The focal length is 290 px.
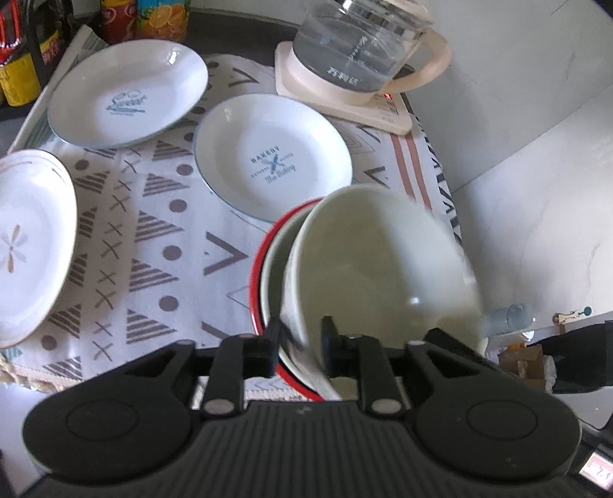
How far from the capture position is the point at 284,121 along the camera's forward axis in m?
0.32

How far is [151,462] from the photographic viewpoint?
38mm

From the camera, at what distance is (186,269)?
0.24 meters

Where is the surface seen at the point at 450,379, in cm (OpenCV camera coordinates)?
(4.1, 3.5, 6.6)

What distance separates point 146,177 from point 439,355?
28.8cm

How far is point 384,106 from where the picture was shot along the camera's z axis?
0.40 metres

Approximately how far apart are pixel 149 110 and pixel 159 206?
13.8 cm

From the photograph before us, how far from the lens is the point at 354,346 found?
100 millimetres

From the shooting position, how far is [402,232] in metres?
0.20

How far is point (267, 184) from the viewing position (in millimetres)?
298

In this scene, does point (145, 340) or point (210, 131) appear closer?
point (145, 340)

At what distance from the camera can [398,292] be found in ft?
0.69

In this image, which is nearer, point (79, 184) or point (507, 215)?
point (79, 184)

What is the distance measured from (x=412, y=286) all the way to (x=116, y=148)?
12.23 inches

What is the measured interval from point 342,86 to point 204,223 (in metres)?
0.25

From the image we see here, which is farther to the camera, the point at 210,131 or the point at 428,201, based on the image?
the point at 428,201

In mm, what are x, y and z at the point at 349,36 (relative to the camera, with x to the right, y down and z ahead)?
(54, -252, 255)

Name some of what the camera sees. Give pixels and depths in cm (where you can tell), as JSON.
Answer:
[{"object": "red-rimmed bowl", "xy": [258, 276]}, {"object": "cream bowl", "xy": [383, 268], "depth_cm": 21.1}]
